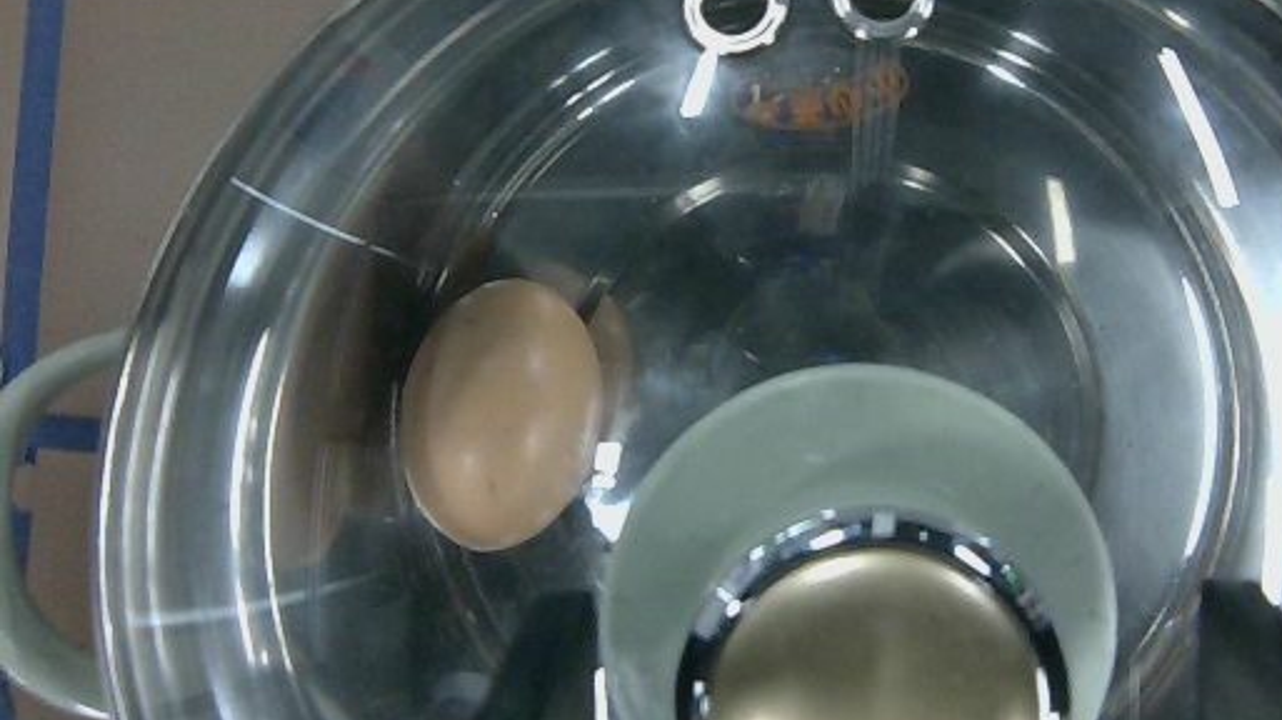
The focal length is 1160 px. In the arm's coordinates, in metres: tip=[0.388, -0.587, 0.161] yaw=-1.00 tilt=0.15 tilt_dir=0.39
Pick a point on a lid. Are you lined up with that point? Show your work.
Lid: at (753, 101)
Going straight down, the gripper lands at: (890, 626)
Offset right in the image ≈ -0.019 m
Offset up in the image ≈ 0.086 m
Image right, in the arm's axes = (cos(yaw), sin(yaw)) = (cos(-1.00), sin(-1.00)) = (0.540, -0.841)
Image up, in the arm's axes = (-sin(yaw), cos(yaw)) = (0.841, 0.540)
Move = offset right × image right + offset up × image up = -0.019 × (0.540, -0.841) + 0.086 × (0.841, 0.540) = (0.062, 0.062) m
New position = tip + move = (0.388, -0.587) + (0.062, 0.062) = (0.450, -0.525) m
Length of the move = √(0.062² + 0.062²) = 0.088 m
Lined up (within 0.02 m)? 0.088 ≥ 0.02, so no
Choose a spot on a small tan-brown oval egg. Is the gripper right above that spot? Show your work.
Small tan-brown oval egg: at (503, 383)
Going straight down, the gripper lands at: (890, 626)
Offset right in the image ≈ -0.073 m
Offset up in the image ≈ 0.025 m
Image right, in the arm's axes = (cos(yaw), sin(yaw)) = (cos(-1.00), sin(-1.00)) = (0.540, -0.841)
Image up, in the arm's axes = (-sin(yaw), cos(yaw)) = (0.841, 0.540)
Move = offset right × image right + offset up × image up = -0.073 × (0.540, -0.841) + 0.025 × (0.841, 0.540) = (-0.018, 0.075) m
New position = tip + move = (0.388, -0.587) + (-0.018, 0.075) = (0.370, -0.512) m
Length of the move = √((-0.018)² + 0.075²) = 0.077 m
Lined up (within 0.02 m)? 0.077 ≥ 0.02, so no
